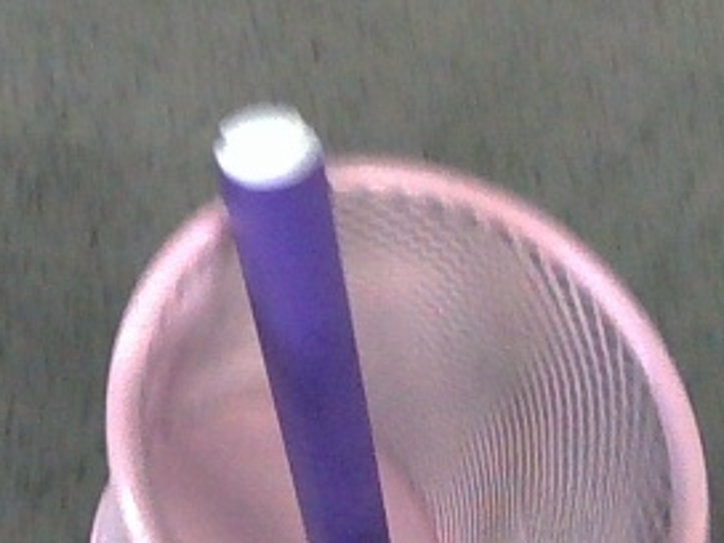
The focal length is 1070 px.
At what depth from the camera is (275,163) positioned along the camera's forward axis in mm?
144

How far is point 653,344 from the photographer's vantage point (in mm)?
168

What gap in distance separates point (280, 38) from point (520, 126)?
7.5cm

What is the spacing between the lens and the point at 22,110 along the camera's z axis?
0.277m

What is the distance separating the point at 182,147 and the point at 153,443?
0.153 metres

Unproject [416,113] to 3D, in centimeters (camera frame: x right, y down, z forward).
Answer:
(1.5, -4.6, 31.5)

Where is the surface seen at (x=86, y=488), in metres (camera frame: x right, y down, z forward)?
(-0.061, 0.048, 0.231)

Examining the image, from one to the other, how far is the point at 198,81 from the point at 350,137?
0.046 m

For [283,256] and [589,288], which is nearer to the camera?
[283,256]

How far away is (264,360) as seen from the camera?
165mm

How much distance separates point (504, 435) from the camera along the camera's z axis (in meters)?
0.196

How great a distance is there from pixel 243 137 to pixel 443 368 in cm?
7.1

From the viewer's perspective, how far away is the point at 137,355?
5.77 inches

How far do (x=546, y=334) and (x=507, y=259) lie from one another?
1.4 centimetres

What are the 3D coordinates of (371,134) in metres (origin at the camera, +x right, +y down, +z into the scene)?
(0.002, -0.039, 0.306)

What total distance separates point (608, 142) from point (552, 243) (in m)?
0.168

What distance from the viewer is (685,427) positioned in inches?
6.39

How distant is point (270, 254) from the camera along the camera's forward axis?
149mm

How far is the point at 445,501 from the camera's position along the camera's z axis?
0.709ft
